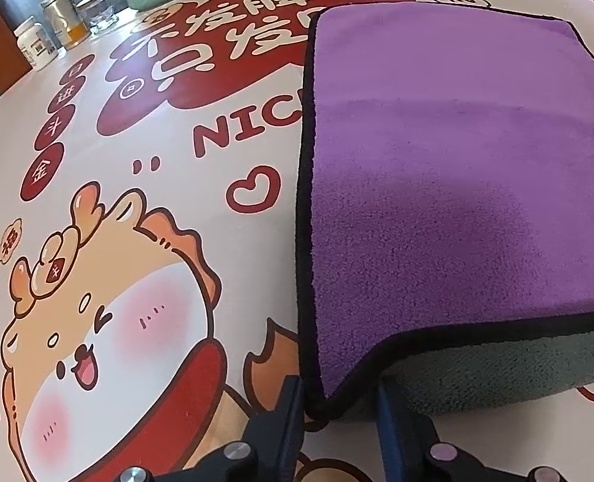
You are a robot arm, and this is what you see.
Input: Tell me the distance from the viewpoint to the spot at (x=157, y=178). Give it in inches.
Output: About 7.8 inches.
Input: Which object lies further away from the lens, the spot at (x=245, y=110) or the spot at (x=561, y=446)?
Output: The spot at (x=245, y=110) is the more distant one.
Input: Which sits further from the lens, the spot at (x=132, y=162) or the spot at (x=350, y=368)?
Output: The spot at (x=132, y=162) is farther.
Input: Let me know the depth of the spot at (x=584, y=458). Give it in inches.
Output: Somewhere near 3.5 inches.
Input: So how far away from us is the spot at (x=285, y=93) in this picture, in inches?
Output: Around 8.5 inches.
